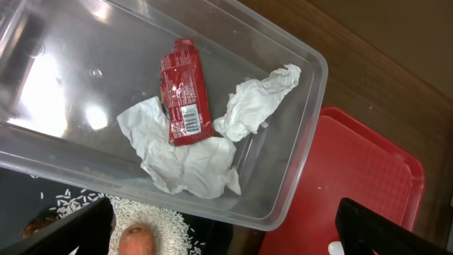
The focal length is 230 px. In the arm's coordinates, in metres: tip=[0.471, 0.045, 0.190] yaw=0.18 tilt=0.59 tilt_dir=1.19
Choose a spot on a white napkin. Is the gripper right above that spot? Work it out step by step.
White napkin: at (189, 167)
Spot straight below the gripper: (174, 164)
Gap right in the image ≈ 0.017 m
Gap up in the image ≈ -0.005 m
Image right, in the arm's axes = (cos(yaw), sin(yaw)) = (cos(0.18), sin(0.18)) = (0.984, 0.179)
Image up, in the arm's axes = (-sin(yaw), cos(yaw)) = (-0.179, 0.984)
Move = gap right · image right + gap up · image up = 0.017 · (0.984, 0.179) + (-0.005) · (-0.179, 0.984) = (0.018, -0.002) m
Target = tip + move = (0.471, 0.045) + (0.018, -0.002) = (0.489, 0.043) m
Length of the move = √(0.018² + (-0.002)²) = 0.018 m
Lined up (within 0.02 m)? 0.018 < 0.02, so yes
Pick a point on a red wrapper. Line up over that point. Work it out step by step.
Red wrapper: at (182, 88)
Spot straight below the gripper: (174, 164)
Gap right in the image ≈ 0.007 m
Gap up in the image ≈ 0.081 m
Image right, in the arm's axes = (cos(yaw), sin(yaw)) = (cos(0.18), sin(0.18)) = (0.984, 0.179)
Image up, in the arm's axes = (-sin(yaw), cos(yaw)) = (-0.179, 0.984)
Move = gap right · image right + gap up · image up = 0.007 · (0.984, 0.179) + 0.081 · (-0.179, 0.984) = (-0.008, 0.081) m
Target = tip + move = (0.471, 0.045) + (-0.008, 0.081) = (0.463, 0.126) m
Length of the move = √((-0.008)² + 0.081²) = 0.081 m
Already lined up (within 0.02 m)? 0.081 ≥ 0.02, so no
